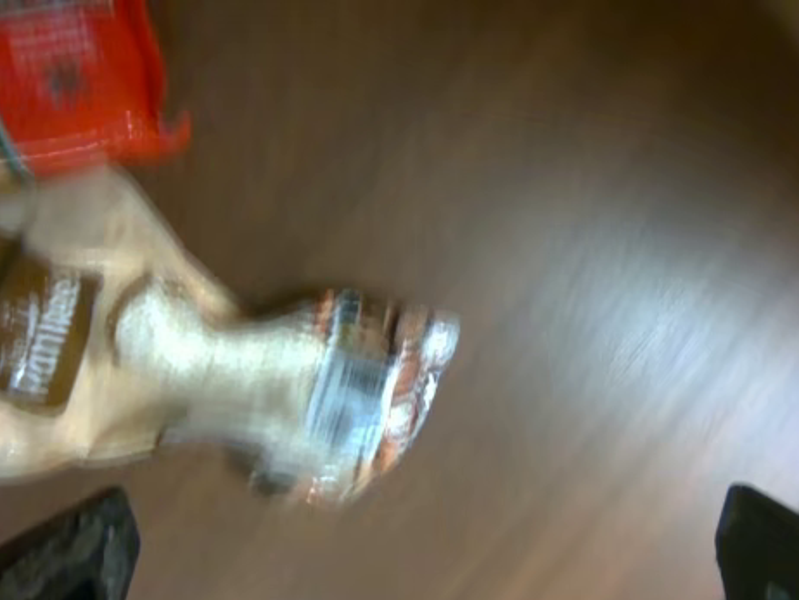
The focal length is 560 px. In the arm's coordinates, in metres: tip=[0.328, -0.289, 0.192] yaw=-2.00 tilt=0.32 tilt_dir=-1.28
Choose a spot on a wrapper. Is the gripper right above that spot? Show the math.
Wrapper: at (95, 357)
Going straight down, the gripper lands at: (339, 301)
Offset right in the picture: about -0.103 m
Offset up in the picture: about -0.017 m
Picture right, in the arm's axes = (cos(yaw), sin(yaw)) = (cos(-2.00), sin(-2.00)) = (-0.416, -0.909)
Picture up, in the arm's axes = (-sin(yaw), cos(yaw)) = (0.909, -0.416)
Move = offset right * picture right + offset up * picture up = -0.103 * (-0.416, -0.909) + (-0.017) * (0.909, -0.416) = (0.027, 0.101) m
New position = tip + move = (0.328, -0.289) + (0.027, 0.101) = (0.355, -0.188) m
Length of the move = sqrt(0.027^2 + 0.101^2) = 0.105 m
Lined up (within 0.02 m)? 0.105 >= 0.02, so no
